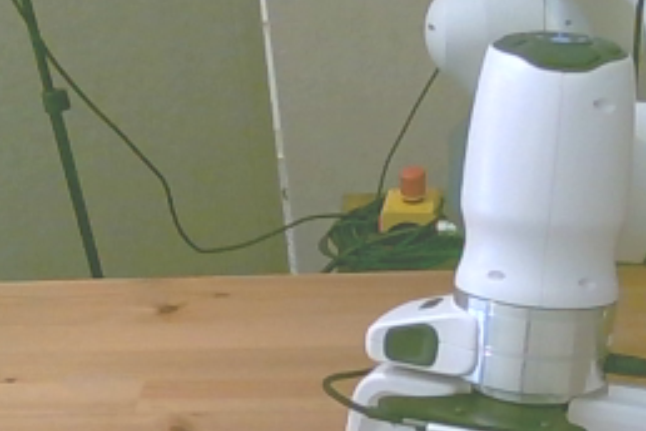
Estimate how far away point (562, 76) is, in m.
0.465
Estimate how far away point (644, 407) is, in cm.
51.0
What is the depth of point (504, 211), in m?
0.484
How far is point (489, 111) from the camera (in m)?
0.486
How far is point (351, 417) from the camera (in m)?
0.563
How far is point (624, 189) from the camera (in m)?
0.486
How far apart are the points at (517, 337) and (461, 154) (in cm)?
11.4
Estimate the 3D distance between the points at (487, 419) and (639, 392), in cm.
8.3
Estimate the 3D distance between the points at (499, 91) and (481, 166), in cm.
3.7
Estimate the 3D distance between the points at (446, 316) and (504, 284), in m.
0.040
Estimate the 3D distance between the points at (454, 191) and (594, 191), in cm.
9.9
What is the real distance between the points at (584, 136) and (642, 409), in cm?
14.5
